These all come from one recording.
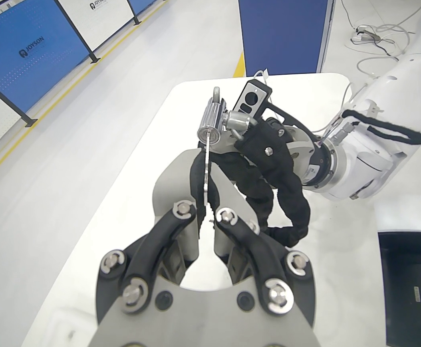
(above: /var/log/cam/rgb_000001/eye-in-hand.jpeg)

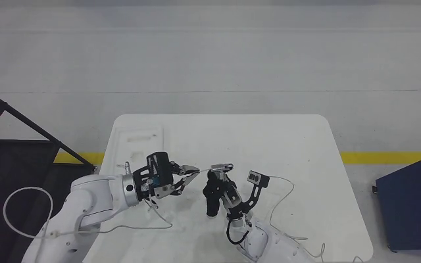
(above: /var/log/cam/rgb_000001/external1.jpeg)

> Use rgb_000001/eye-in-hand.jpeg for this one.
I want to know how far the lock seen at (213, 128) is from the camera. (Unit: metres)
Approximately 0.15 m
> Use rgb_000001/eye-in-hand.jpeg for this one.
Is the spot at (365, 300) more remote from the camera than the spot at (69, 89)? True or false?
False
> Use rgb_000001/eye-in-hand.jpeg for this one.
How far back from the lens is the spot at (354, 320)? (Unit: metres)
Approximately 0.26 m
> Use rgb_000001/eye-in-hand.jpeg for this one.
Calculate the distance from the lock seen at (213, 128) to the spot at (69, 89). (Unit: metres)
Approximately 3.27 m
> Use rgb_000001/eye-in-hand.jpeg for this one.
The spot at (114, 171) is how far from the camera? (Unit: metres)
Approximately 1.45 m
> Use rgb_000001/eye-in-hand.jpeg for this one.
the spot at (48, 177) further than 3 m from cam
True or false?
False
